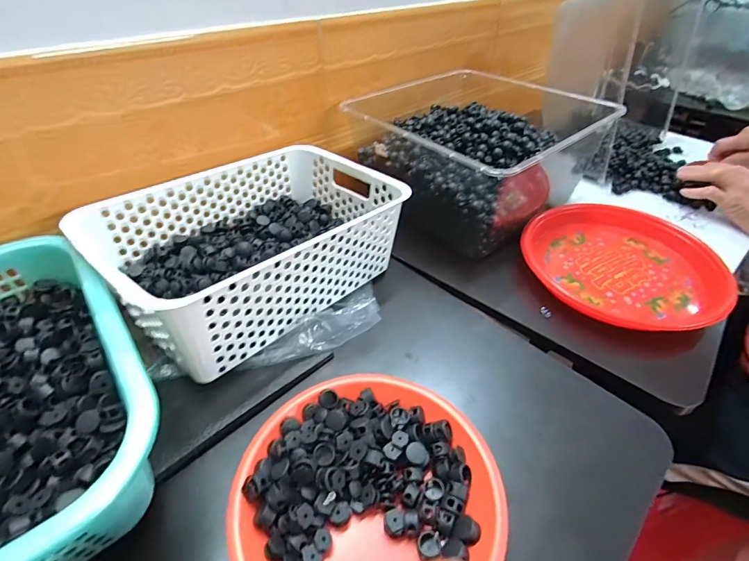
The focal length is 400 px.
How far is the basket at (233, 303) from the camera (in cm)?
44.9
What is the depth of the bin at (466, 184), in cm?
61.8
